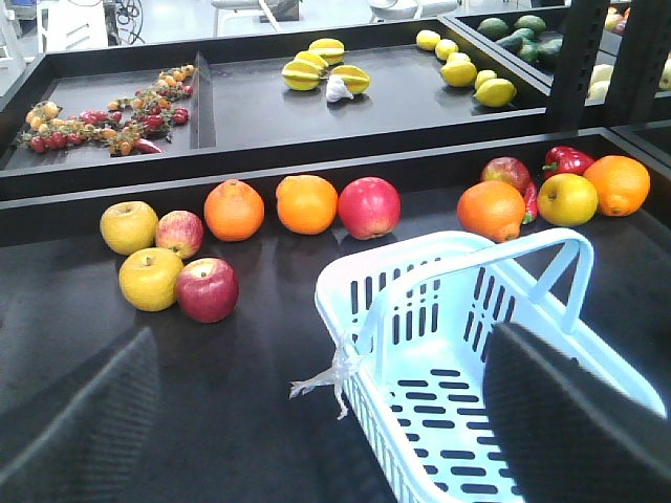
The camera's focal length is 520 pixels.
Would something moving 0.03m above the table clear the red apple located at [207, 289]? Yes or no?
no
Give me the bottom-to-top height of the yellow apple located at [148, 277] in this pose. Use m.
about 0.063m
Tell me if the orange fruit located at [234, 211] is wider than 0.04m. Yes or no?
yes
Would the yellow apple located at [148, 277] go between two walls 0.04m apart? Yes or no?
no
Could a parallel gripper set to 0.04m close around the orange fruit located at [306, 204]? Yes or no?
no
